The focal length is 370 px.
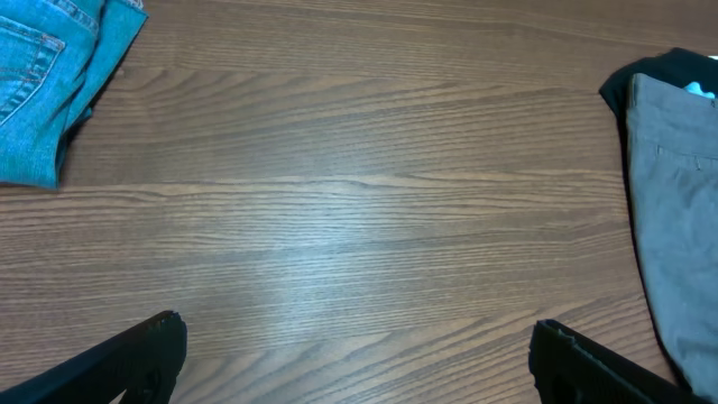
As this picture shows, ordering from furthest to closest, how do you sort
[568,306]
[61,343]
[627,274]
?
[627,274] → [568,306] → [61,343]

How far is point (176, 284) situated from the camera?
32.3cm

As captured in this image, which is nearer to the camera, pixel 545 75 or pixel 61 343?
pixel 61 343

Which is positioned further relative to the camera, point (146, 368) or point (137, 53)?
point (137, 53)

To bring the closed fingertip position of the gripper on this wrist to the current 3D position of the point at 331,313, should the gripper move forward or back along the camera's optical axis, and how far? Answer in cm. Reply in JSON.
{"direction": "forward", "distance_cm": 25.5}

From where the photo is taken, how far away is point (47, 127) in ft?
0.963

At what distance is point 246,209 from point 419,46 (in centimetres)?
29.6

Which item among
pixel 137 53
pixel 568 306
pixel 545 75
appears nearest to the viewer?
pixel 137 53

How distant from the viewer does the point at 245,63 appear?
1.296 feet

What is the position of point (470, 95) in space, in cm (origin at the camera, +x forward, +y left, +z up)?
(46.2, -14.1, 13.6)

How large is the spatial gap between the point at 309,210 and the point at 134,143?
178mm

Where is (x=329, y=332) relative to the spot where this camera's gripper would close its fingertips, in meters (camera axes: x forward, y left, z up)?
(0.251, 0.028, -0.090)

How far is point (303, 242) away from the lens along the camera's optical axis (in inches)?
14.22

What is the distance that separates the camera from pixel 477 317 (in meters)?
0.387

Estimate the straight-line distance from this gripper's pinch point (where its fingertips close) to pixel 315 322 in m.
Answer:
0.265

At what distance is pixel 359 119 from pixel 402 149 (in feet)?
0.194

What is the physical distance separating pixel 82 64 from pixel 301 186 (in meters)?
0.224

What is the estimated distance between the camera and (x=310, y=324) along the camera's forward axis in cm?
34.3

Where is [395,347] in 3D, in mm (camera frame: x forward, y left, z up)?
(358, -35, -142)

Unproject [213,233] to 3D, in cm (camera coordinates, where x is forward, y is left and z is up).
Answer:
(34.2, 13.7, -2.9)

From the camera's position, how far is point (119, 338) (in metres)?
0.075

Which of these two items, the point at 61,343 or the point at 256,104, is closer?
the point at 61,343

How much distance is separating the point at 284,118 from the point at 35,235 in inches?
9.54

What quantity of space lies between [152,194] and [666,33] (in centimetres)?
80.0

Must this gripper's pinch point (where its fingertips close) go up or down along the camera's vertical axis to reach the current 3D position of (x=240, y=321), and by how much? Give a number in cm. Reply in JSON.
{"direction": "down", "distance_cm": 7.4}

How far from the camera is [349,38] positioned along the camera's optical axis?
0.438 meters

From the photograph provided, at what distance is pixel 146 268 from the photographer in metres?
0.320
